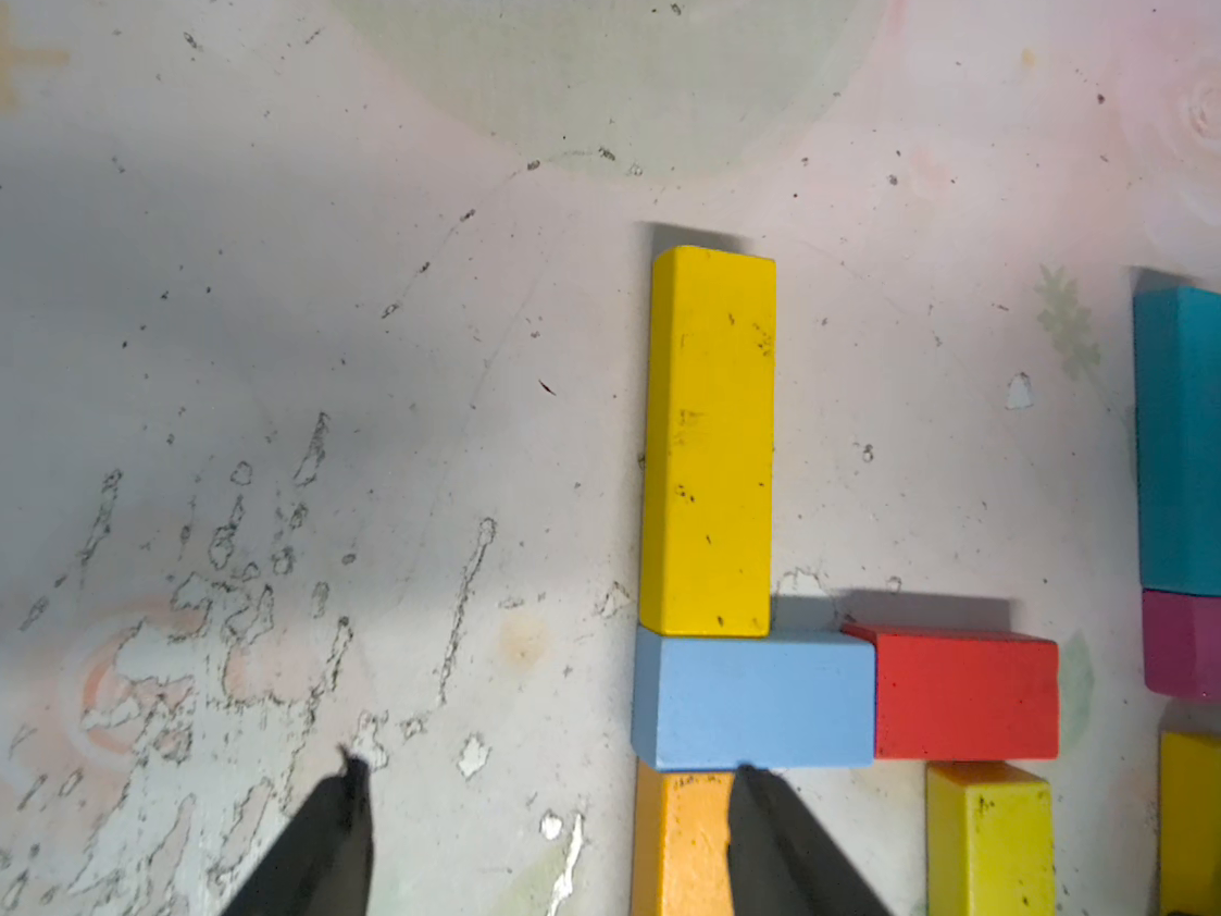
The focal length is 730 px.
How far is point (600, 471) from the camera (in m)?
0.19
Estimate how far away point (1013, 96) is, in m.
0.24
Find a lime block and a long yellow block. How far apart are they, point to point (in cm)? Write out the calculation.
Lime block: at (992, 869), depth: about 19.0 cm
Long yellow block: at (707, 440), depth: about 18.1 cm
Gap across the image: about 13.0 cm
Depth gap = 19.0 - 18.1 = 0.9 cm
Straight-line distance = sqrt(gap across the image^2 + depth gap^2) = sqrt(13.0^2 + 0.9^2) = 13.0 cm
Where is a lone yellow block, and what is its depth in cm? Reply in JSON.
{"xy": [1218, 824], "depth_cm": 21.1}
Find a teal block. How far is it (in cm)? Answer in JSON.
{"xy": [1195, 440], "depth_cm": 22.6}
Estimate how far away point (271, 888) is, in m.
0.07
